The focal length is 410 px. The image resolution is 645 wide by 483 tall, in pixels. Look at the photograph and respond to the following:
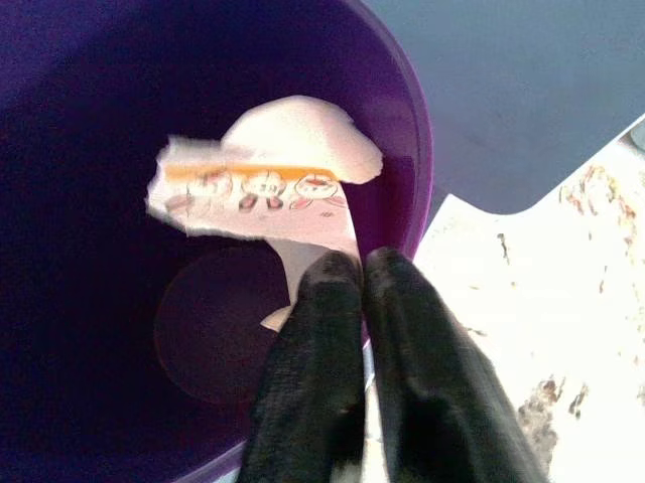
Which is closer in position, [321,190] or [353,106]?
[321,190]

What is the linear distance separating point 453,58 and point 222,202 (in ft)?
0.63

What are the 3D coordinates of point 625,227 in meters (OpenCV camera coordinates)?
(0.637, -0.021, 0.856)

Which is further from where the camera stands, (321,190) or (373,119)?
(373,119)

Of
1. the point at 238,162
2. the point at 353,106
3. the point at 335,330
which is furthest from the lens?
the point at 353,106

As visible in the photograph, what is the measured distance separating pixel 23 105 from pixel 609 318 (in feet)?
3.04

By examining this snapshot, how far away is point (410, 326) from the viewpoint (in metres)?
0.07

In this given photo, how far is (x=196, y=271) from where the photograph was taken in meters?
0.40

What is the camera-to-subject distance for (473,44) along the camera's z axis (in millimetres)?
244

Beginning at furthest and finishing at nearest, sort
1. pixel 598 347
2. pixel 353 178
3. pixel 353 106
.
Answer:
1. pixel 598 347
2. pixel 353 106
3. pixel 353 178

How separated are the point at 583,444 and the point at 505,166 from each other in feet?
2.12

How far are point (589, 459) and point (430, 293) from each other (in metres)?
0.82

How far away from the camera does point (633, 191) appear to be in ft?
2.93

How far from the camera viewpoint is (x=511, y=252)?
2.707ft

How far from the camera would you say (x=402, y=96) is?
0.17 metres

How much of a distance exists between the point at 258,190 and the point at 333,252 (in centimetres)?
4.9

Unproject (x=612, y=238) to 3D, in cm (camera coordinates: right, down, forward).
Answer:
(60.1, 0.2, 84.4)

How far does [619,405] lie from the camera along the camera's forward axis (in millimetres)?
712

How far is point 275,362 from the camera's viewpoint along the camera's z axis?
65mm

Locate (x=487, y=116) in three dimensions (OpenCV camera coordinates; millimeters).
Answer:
(107, -79, 265)

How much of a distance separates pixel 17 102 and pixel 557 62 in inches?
12.53

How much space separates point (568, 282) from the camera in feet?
2.63

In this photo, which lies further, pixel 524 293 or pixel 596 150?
pixel 524 293
